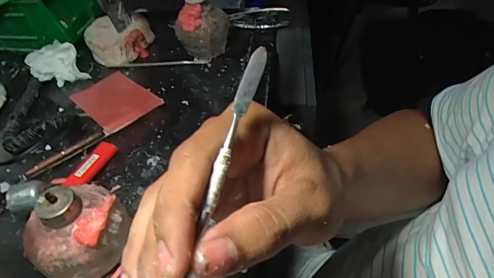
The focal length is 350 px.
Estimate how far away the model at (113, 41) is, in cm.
51.7
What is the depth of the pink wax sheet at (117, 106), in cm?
44.6
